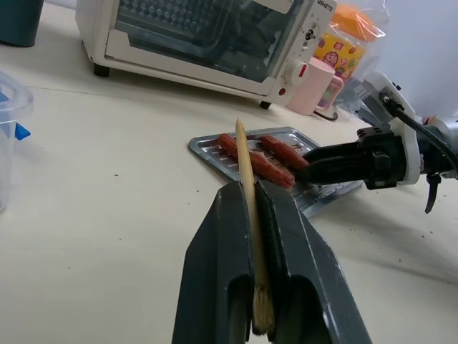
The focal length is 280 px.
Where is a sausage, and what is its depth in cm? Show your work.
Pixel: (287, 154)
Opposite edges: (261, 137), (305, 166)
Size in the image = sqrt((305 - 261)**2 + (166 - 137)**2) = 53 px
Physical size ~ 6.4 cm
Depth = focal length * physical size / size in the image = 280 * 6.4 / 53 = 33.8 cm
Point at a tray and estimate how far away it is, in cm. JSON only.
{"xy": [312, 197], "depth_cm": 28.9}
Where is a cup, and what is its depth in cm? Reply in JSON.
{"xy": [322, 86], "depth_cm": 56.1}
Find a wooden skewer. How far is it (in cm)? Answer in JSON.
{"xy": [262, 304], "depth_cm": 6.5}
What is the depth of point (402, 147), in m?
0.265
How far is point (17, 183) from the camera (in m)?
0.164
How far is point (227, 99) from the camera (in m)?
0.459
